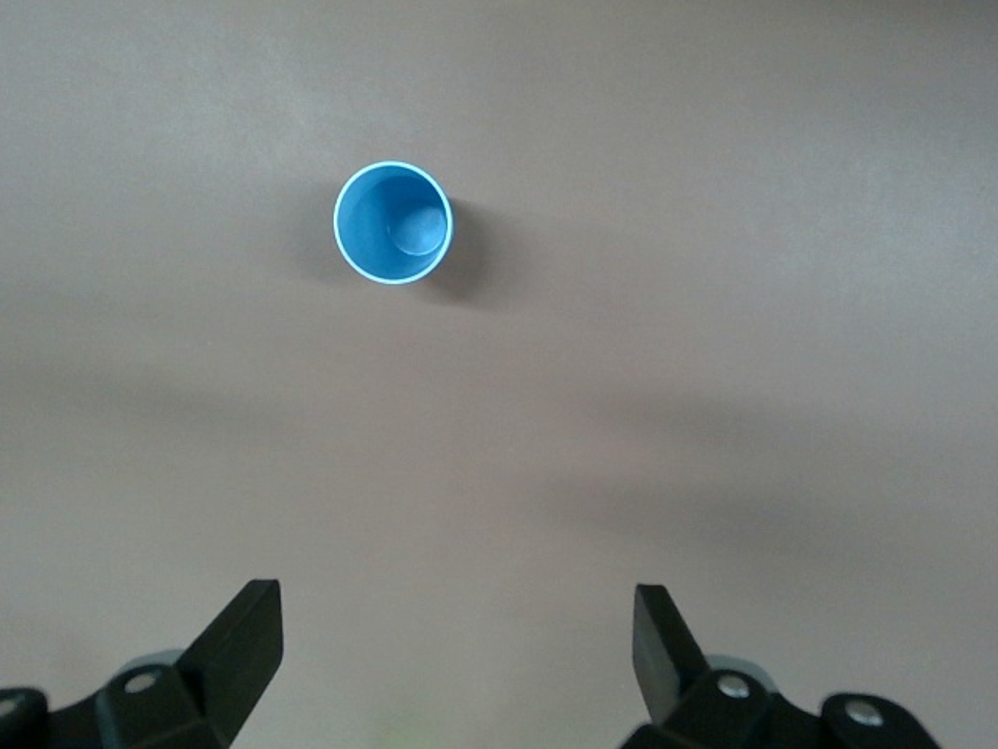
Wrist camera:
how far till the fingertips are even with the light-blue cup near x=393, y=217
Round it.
In the gripper's forward direction, the gap from the tips to the light-blue cup near x=393, y=217 measures 35 cm.

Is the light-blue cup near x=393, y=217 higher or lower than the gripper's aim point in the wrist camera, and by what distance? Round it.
Measured in the wrist cam image, the light-blue cup near x=393, y=217's vertical distance from the end effector's aim line is 15 cm up.

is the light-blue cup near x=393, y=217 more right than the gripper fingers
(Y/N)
N.

